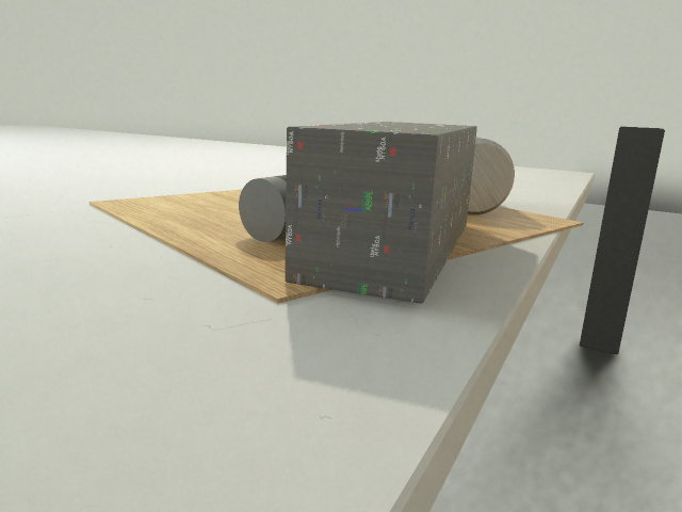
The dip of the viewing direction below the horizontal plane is 16 degrees.
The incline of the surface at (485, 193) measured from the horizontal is 90 degrees.
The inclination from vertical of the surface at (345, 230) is 0 degrees.
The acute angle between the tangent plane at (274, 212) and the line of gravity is 0 degrees.
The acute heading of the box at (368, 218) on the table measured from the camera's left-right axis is 71 degrees.
